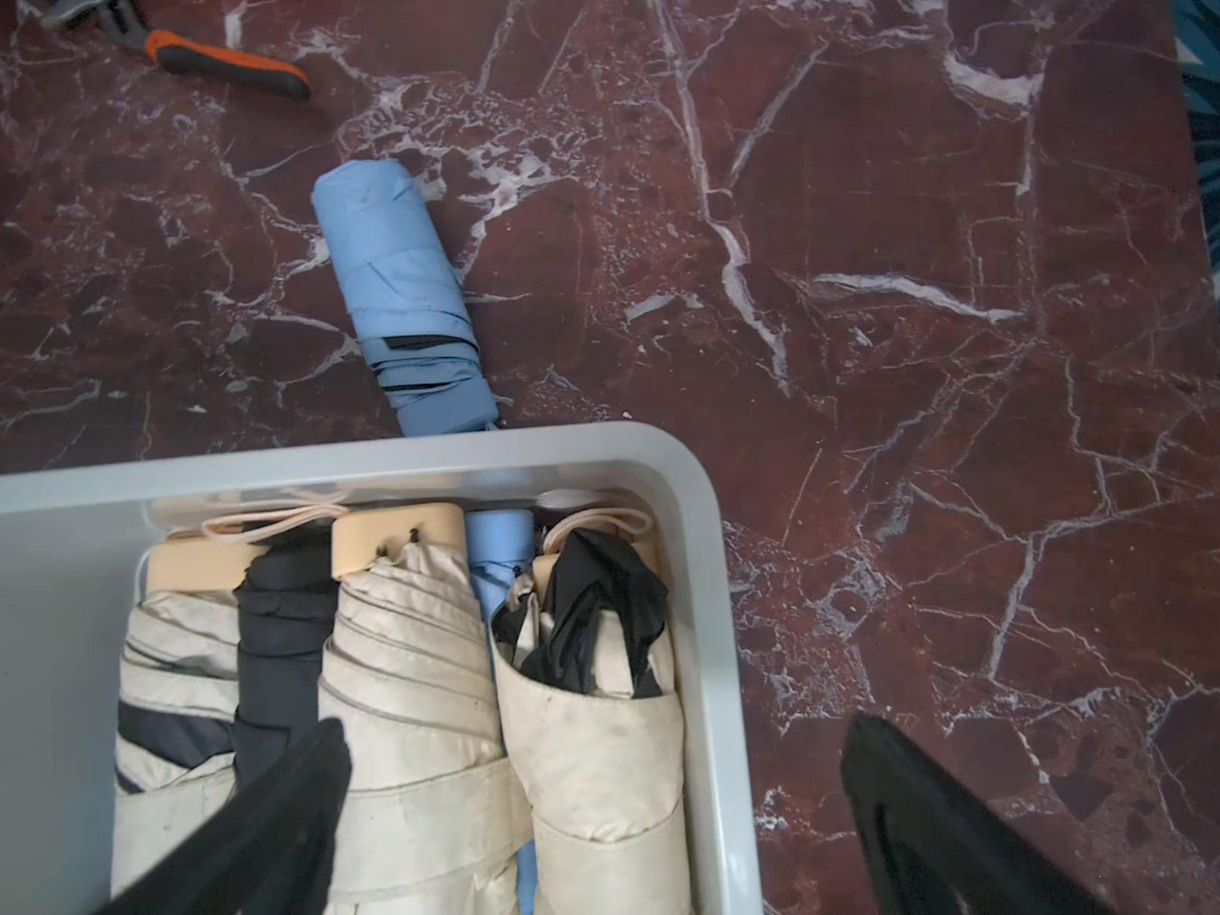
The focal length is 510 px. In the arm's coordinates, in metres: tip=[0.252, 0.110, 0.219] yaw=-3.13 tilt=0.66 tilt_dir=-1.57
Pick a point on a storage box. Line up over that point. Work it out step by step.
Storage box: at (11, 557)
Going straight down, the gripper lands at: (602, 665)
Error right in the picture: about -0.208 m
Error up in the picture: about 0.031 m
Picture right, in the arm's axes = (cos(yaw), sin(yaw)) = (cos(-3.13), sin(-3.13)) = (-1.000, -0.012)
Picture up, in the arm's axes = (-sin(yaw), cos(yaw)) = (0.012, -1.000)
Move = error right * picture right + error up * picture up = -0.208 * (-1.000, -0.012) + 0.031 * (0.012, -1.000) = (0.208, -0.029) m
Goal = tip + move = (0.252, 0.110) + (0.208, -0.029) = (0.460, 0.081) m
Length of the move = sqrt(0.208^2 + (-0.029)^2) = 0.210 m
Lined up to begin with (within 0.02 m)? 0.210 >= 0.02, so no
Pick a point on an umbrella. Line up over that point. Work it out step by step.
Umbrella: at (432, 824)
Going straight down, the gripper lands at: (602, 665)
Error right in the picture: about -0.058 m
Error up in the picture: about -0.051 m
Picture right, in the arm's axes = (cos(yaw), sin(yaw)) = (cos(-3.13), sin(-3.13)) = (-1.000, -0.012)
Picture up, in the arm's axes = (-sin(yaw), cos(yaw)) = (0.012, -1.000)
Move = error right * picture right + error up * picture up = -0.058 * (-1.000, -0.012) + (-0.051) * (0.012, -1.000) = (0.057, 0.052) m
Goal = tip + move = (0.252, 0.110) + (0.057, 0.052) = (0.309, 0.162) m
Length of the move = sqrt(0.057^2 + 0.052^2) = 0.077 m
Lined up to begin with (within 0.02 m)? 0.077 >= 0.02, so no
